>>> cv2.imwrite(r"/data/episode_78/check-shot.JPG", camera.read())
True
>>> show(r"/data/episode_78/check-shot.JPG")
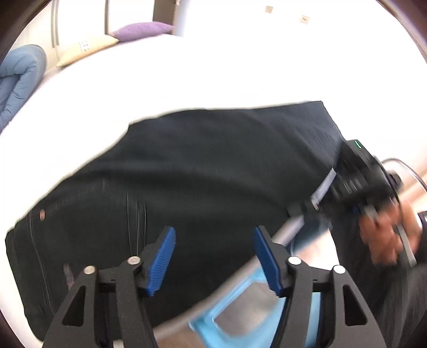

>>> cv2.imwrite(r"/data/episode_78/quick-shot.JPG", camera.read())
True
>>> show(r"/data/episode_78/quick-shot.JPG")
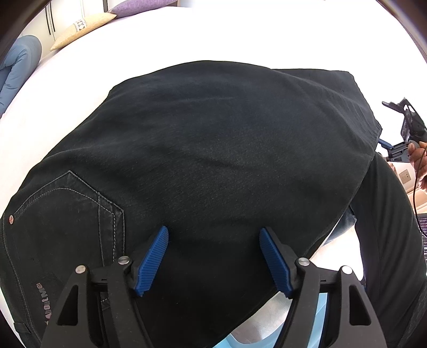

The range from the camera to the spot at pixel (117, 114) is 140 mm.
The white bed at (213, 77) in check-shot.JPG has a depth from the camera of 352 mm.
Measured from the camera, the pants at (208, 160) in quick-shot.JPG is 131 mm away.
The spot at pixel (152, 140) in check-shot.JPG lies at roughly 247 mm from the camera.
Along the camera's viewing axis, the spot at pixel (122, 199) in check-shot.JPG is 196 mm out.
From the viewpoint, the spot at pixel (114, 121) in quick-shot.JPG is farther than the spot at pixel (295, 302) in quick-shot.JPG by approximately 90 mm.
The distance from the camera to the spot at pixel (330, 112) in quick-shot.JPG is 168 mm.
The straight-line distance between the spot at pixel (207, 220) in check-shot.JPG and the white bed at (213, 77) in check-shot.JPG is 342 mm.
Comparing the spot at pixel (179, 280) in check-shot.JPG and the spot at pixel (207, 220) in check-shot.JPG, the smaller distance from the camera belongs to the spot at pixel (179, 280) in check-shot.JPG.
